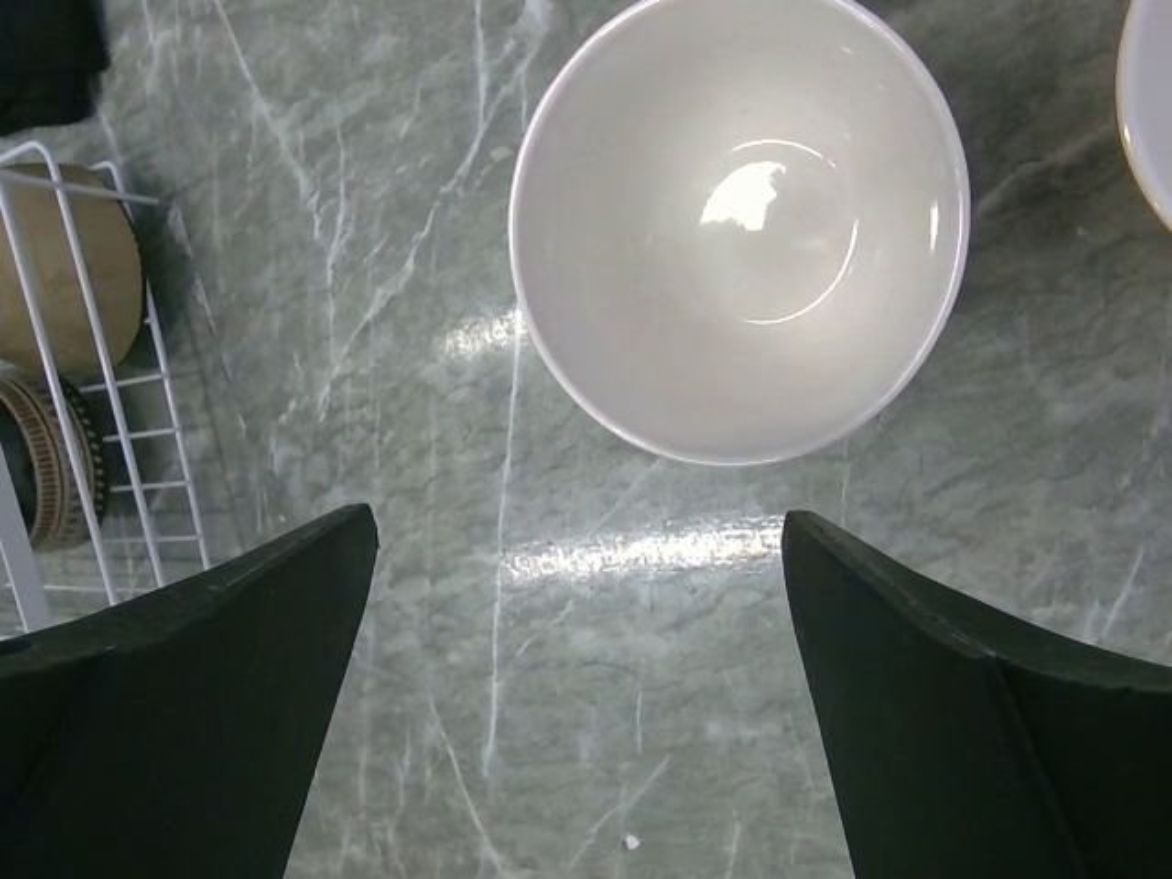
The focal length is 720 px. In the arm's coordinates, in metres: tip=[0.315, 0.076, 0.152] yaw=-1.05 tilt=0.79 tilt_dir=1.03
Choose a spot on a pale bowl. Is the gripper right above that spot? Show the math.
Pale bowl: pixel (738, 220)
Spot straight below the gripper: (670, 467)
Error right in the image ~ 0.003 m
Error up in the image ~ 0.069 m
Image right, in the arm's axes = (cos(yaw), sin(yaw)) = (cos(-1.05), sin(-1.05)) = (0.498, -0.867)
Image up, in the arm's axes = (-sin(yaw), cos(yaw)) = (0.867, 0.498)
Move = error right * image right + error up * image up = 0.003 * (0.498, -0.867) + 0.069 * (0.867, 0.498) = (0.061, 0.032) m
Target = tip + move = (0.315, 0.076) + (0.061, 0.032) = (0.376, 0.108) m
Length of the move = sqrt(0.061**2 + 0.032**2) = 0.069 m
Lined up (within 0.02 m)? 0.069 >= 0.02, so no
